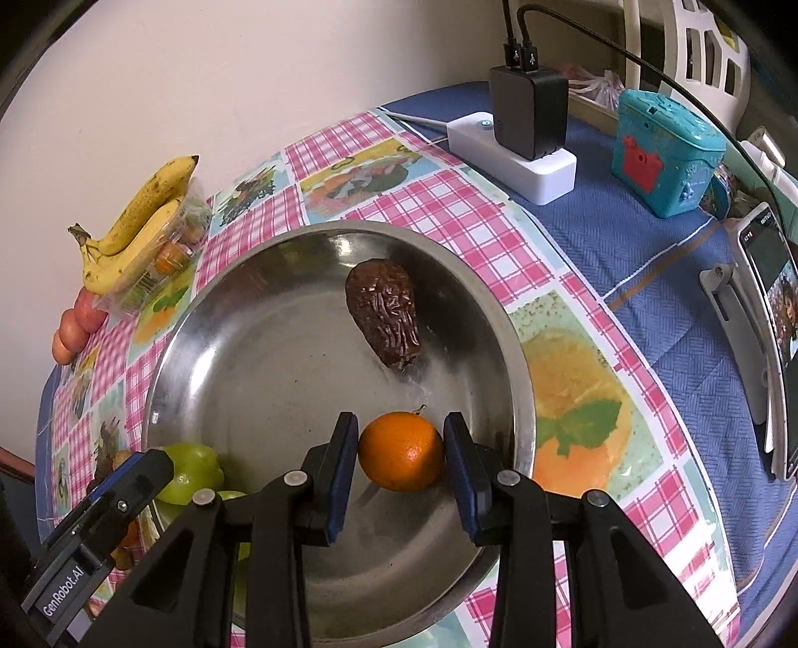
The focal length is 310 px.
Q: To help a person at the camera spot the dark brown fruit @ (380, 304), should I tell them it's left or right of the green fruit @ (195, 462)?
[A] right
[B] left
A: [A]
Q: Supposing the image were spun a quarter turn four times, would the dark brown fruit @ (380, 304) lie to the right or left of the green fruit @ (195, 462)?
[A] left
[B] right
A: [B]
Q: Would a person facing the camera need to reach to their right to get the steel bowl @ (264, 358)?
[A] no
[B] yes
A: [B]
